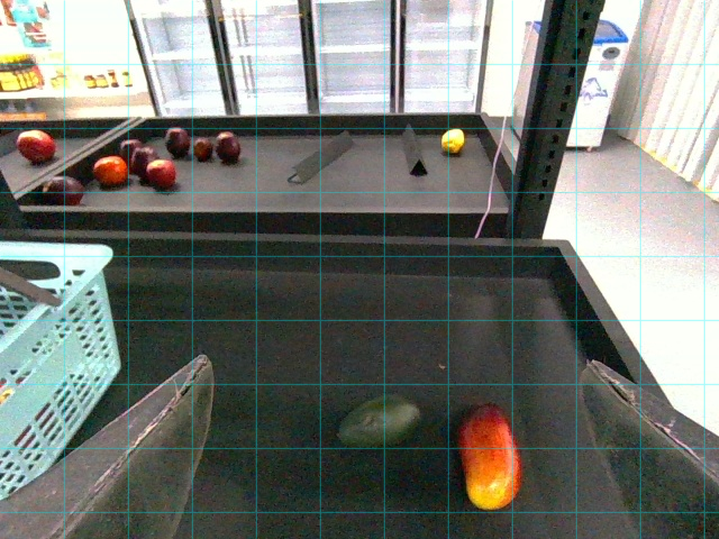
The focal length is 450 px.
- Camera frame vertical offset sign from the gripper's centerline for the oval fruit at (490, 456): down
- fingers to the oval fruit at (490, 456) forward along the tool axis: 22.8 centimeters
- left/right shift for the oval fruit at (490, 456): 12.6 centimeters right
